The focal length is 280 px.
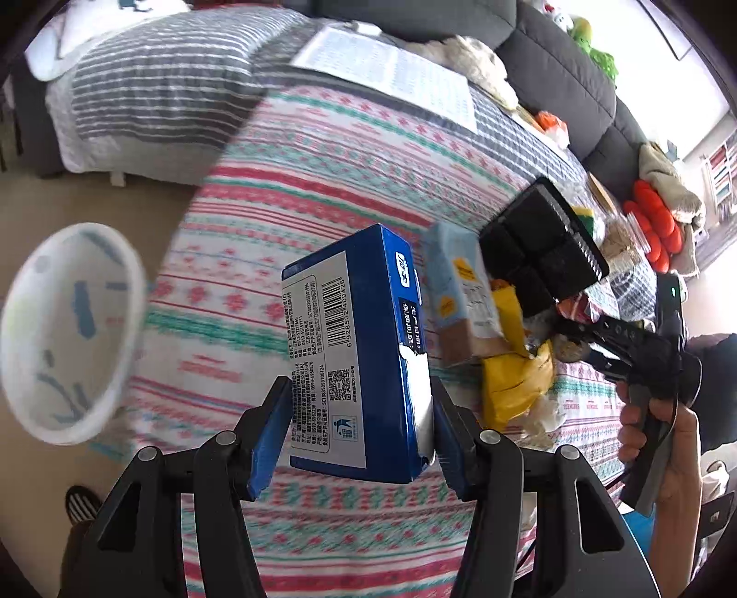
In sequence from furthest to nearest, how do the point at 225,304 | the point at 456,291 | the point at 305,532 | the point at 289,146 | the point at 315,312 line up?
the point at 289,146 → the point at 456,291 → the point at 225,304 → the point at 305,532 → the point at 315,312

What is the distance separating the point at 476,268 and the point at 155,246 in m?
0.571

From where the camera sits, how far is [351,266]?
3.97 inches

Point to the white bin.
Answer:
[69,331]

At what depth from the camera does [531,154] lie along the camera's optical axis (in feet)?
1.337

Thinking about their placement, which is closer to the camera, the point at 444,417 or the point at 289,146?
the point at 444,417

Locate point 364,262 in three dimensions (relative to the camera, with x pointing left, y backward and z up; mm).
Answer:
(-1, -98, 16)

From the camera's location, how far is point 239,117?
1.106 ft

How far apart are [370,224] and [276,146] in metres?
0.130

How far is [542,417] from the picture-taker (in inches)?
7.75

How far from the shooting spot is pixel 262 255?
7.61 inches

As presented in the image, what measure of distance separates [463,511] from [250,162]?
1.141 feet

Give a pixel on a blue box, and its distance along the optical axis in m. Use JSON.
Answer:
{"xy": [357, 350], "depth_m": 0.094}

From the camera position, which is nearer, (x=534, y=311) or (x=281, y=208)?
(x=281, y=208)

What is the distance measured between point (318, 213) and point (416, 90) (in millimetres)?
300

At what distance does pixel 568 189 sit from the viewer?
1.058ft

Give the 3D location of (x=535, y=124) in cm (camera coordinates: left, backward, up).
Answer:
(-48.6, -54.9, 51.6)

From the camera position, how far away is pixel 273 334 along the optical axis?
175mm

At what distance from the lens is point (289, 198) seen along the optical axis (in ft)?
0.726
